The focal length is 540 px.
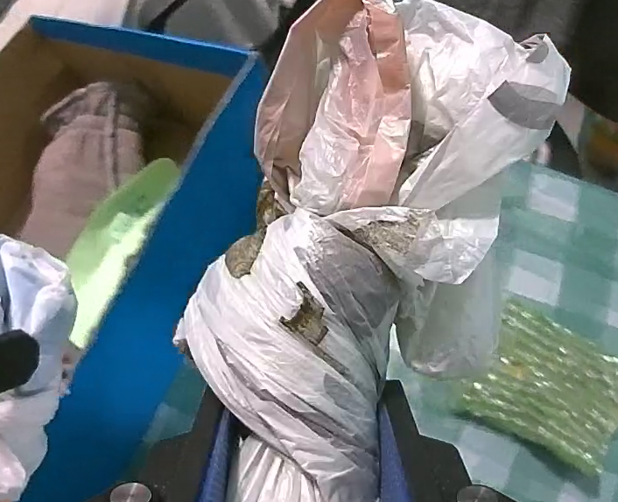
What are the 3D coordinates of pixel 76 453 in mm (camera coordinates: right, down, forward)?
(-125, 108, 257)

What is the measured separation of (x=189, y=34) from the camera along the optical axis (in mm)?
1148

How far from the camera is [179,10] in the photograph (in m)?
1.088

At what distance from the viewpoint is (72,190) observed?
357 millimetres

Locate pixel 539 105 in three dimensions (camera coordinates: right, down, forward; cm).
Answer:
(4.5, -2.9, 9.7)

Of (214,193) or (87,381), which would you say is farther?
(214,193)

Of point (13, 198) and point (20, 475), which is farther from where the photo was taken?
point (13, 198)

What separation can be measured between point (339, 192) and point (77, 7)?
1.082m

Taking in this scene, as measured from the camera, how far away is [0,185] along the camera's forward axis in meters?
0.407

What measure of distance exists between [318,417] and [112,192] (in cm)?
31.3

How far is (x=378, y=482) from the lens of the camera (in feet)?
0.317

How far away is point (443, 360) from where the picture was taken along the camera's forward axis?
0.110 metres

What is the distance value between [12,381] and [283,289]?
10.9 centimetres

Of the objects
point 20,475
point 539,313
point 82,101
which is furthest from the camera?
point 82,101

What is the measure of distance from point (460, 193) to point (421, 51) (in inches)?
1.24

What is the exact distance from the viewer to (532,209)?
1.143ft

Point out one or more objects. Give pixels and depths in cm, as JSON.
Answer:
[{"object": "box", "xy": [196, 204], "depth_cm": 29.0}]

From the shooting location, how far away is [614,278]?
0.319m
